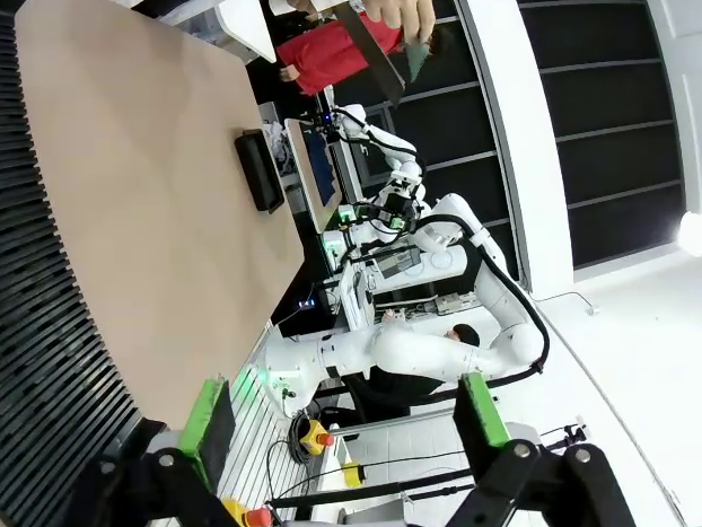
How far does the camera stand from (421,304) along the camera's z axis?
5.226 m

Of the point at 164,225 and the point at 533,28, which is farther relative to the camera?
the point at 533,28

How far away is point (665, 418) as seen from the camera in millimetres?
2465

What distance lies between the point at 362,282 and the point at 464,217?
1680mm

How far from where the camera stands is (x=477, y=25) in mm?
3882

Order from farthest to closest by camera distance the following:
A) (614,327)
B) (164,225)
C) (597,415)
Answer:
(614,327), (597,415), (164,225)

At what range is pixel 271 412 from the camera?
3.230 ft

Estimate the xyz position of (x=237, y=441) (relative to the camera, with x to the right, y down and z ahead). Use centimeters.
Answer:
(-24.3, 38.2, 79.8)

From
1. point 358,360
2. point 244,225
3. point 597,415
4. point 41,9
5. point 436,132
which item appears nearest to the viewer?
point 41,9

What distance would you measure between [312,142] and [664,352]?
374.2 centimetres

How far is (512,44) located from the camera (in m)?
3.941

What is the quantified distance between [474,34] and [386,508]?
182.62 inches

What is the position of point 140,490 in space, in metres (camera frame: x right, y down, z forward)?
(-0.054, 0.058, 0.084)

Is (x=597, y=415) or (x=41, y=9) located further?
(x=597, y=415)

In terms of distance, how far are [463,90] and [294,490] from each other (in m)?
4.578

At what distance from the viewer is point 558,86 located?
4184 mm

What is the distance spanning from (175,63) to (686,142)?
5.997 metres

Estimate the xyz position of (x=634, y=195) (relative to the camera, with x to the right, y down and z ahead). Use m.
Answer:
(3.860, -0.935, 4.577)

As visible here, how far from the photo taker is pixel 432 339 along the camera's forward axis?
97.0 centimetres

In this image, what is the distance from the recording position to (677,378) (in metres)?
2.738

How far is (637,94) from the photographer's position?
13.295 feet

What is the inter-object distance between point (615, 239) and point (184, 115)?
5786mm

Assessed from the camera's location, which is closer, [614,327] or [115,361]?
[115,361]
